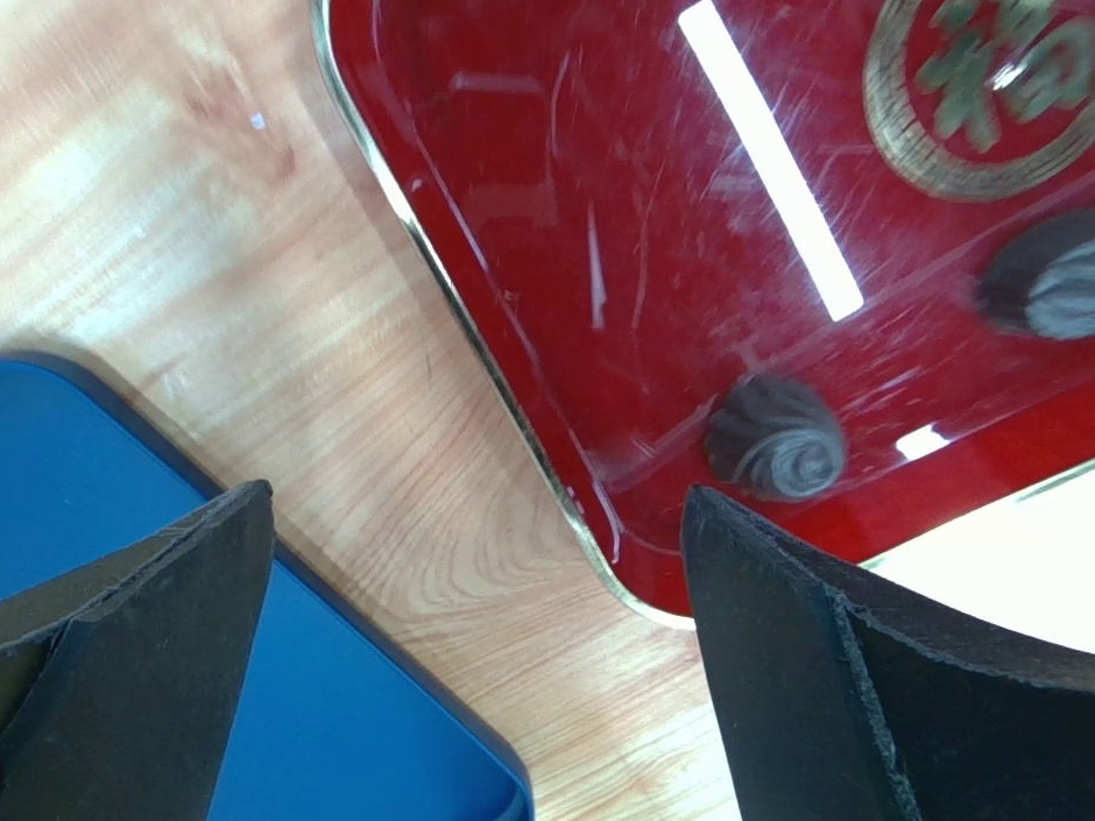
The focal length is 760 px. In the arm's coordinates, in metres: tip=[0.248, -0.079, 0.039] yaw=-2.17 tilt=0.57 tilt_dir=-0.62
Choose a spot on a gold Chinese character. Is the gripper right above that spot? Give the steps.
Gold Chinese character: pixel (1041, 79)
Where the gripper would land: (476, 449)
Gap right in the picture ≈ 0.114 m
Gap up in the picture ≈ 0.081 m
Picture right, in the arm's axes = (cos(yaw), sin(yaw)) = (cos(-2.17), sin(-2.17)) = (-0.564, -0.826)
Picture up, in the arm's axes = (-sin(yaw), cos(yaw)) = (0.826, -0.564)
Move = gap right × picture right + gap up × picture up = 0.114 × (-0.564, -0.826) + 0.081 × (0.826, -0.564) = (0.003, -0.140) m
Goal = tip + move = (0.248, -0.079) + (0.003, -0.140) = (0.251, -0.219) m
Length of the move = √(0.003² + (-0.140)²) = 0.140 m
Lined up (within 0.02 m)? 0.140 ≥ 0.02, so no
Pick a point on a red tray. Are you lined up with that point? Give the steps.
Red tray: pixel (705, 211)
Where the gripper would land: (476, 449)
Gap right in the picture ≈ 0.048 m
Gap up in the picture ≈ 0.054 m
Picture right, in the arm's axes = (cos(yaw), sin(yaw)) = (cos(-2.17), sin(-2.17)) = (-0.564, -0.826)
Picture up, in the arm's axes = (-sin(yaw), cos(yaw)) = (0.826, -0.564)
Move = gap right × picture right + gap up × picture up = 0.048 × (-0.564, -0.826) + 0.054 × (0.826, -0.564) = (0.018, -0.070) m
Goal = tip + move = (0.248, -0.079) + (0.018, -0.070) = (0.266, -0.149) m
Length of the move = √(0.018² + (-0.070)²) = 0.072 m
Lined up (within 0.02 m)? 0.072 ≥ 0.02, so no
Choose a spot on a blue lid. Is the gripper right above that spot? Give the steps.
Blue lid: pixel (21, 464)
Where the gripper would land: (476, 449)
Gap right in the picture ≈ -0.108 m
Gap up in the picture ≈ -0.003 m
Picture right, in the arm's axes = (cos(yaw), sin(yaw)) = (cos(-2.17), sin(-2.17)) = (-0.564, -0.826)
Picture up, in the arm's axes = (-sin(yaw), cos(yaw)) = (0.826, -0.564)
Move = gap right × picture right + gap up × picture up = -0.108 × (-0.564, -0.826) + (-0.003) × (0.826, -0.564) = (0.058, 0.091) m
Goal = tip + move = (0.248, -0.079) + (0.058, 0.091) = (0.306, 0.012) m
Length of the move = √(0.058² + 0.091²) = 0.108 m
Lined up (within 0.02 m)? 0.108 ≥ 0.02, so no
